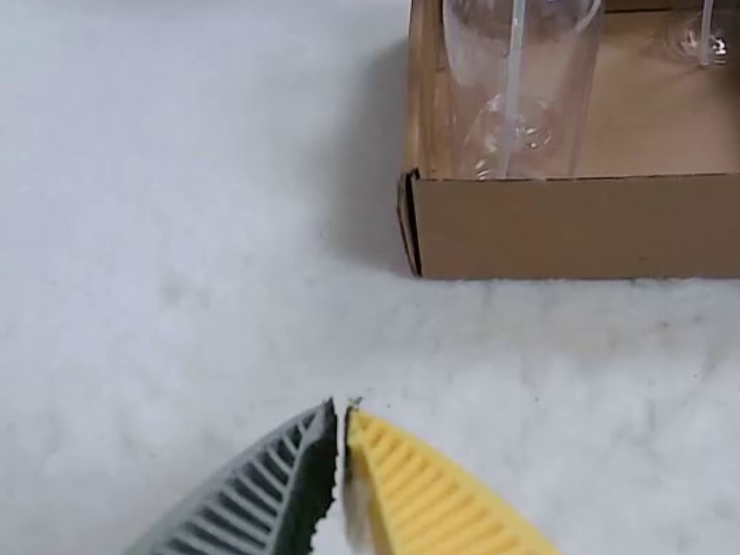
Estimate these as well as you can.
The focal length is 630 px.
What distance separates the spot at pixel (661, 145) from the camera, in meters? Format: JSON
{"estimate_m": 0.248}

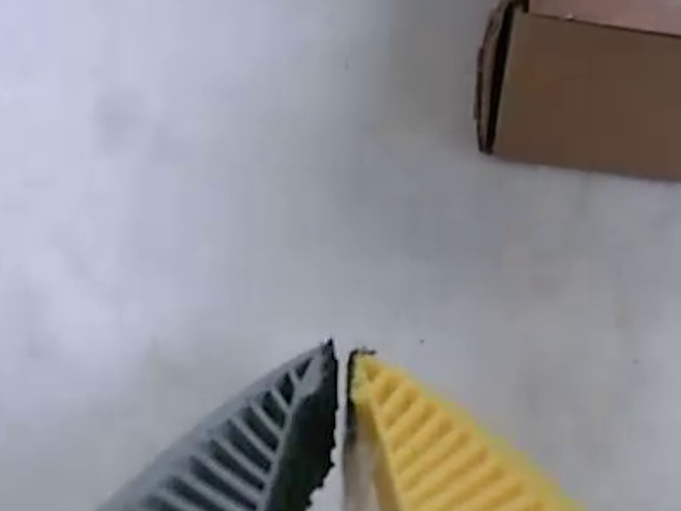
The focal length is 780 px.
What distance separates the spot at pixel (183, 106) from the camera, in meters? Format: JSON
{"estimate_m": 0.208}

